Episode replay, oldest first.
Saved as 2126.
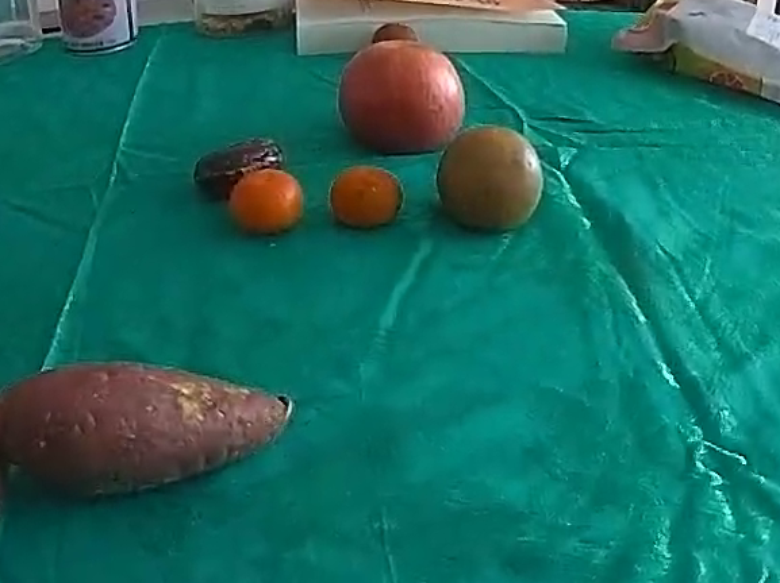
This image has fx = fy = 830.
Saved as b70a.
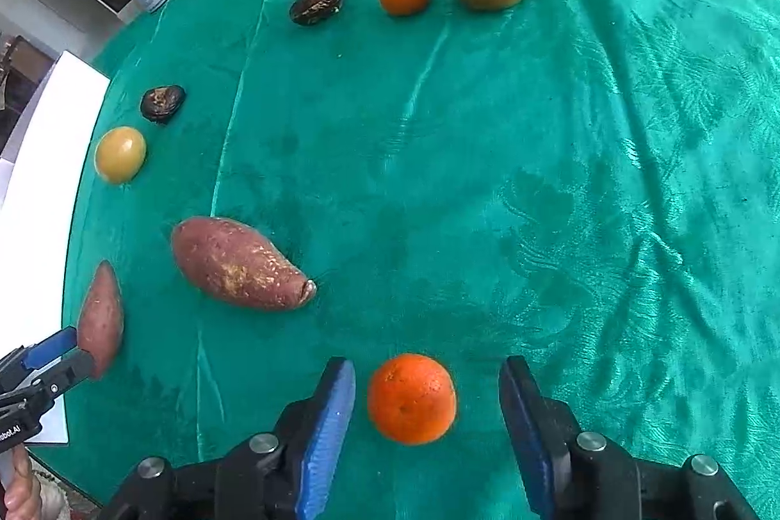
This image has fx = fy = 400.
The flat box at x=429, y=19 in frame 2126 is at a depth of 57.1 cm.
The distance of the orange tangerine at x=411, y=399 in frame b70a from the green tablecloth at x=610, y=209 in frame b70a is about 10.7 cm.
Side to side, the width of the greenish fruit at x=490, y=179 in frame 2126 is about 4.9 cm.
